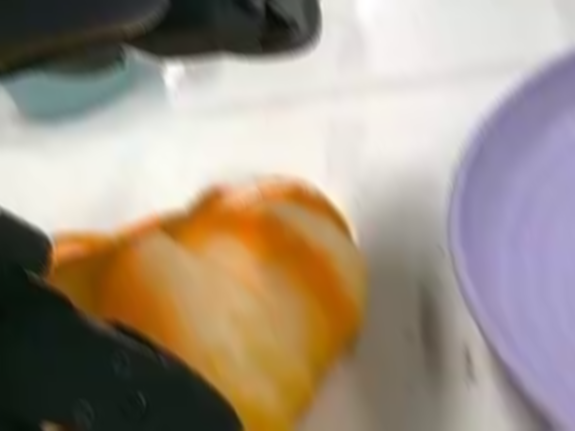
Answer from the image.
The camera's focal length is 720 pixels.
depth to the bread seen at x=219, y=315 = 15.1 centimeters.
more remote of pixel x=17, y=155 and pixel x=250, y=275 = Pixel x=17, y=155.
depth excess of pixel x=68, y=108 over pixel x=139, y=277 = 19.4 centimeters.
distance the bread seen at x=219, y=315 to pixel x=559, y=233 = 9.6 centimeters.
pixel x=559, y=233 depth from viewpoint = 19.5 centimeters.
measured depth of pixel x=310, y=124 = 28.3 centimeters.
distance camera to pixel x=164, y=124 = 31.1 centimeters.
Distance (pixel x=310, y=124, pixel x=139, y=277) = 15.2 centimeters.
